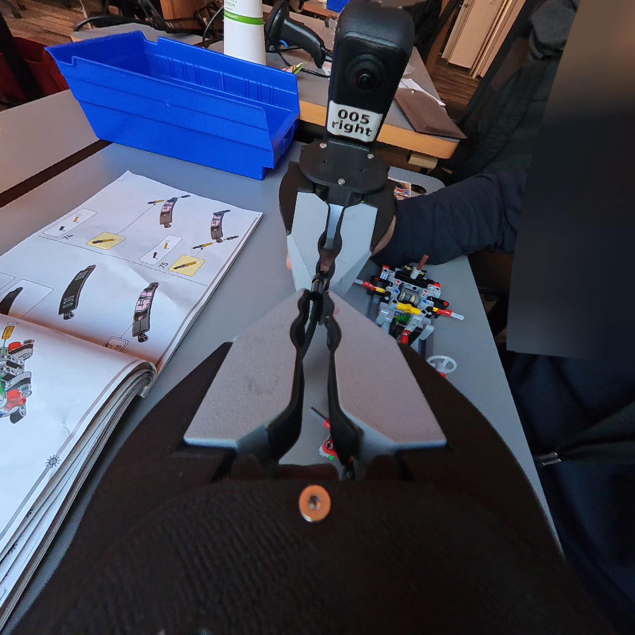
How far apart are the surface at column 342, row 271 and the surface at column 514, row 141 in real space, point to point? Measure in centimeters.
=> 111.4
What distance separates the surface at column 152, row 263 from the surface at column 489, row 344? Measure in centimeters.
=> 38.3
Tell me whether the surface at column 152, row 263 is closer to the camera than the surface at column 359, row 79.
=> nope
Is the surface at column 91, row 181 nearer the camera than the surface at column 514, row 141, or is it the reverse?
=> surface at column 91, row 181
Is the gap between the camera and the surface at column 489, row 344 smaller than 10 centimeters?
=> nope
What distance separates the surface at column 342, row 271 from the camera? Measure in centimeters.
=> 17.8
